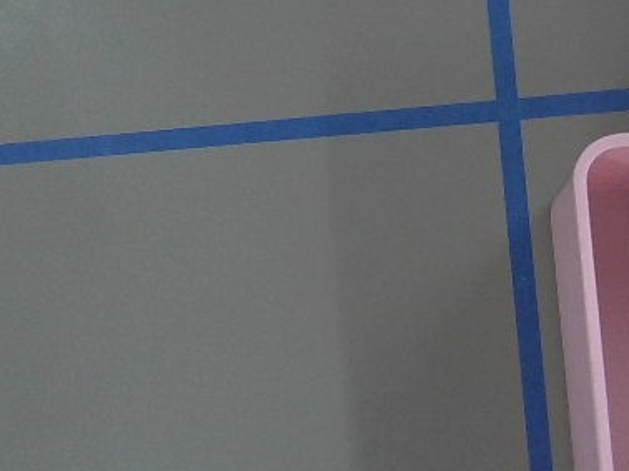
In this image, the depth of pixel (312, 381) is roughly 0.358 metres.
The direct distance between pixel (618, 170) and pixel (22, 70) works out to 0.280 metres.
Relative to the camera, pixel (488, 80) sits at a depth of 0.349 metres.
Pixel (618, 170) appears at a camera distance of 0.294 metres.
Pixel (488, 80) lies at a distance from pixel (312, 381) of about 0.160 metres.
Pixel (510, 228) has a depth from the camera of 0.347 metres.
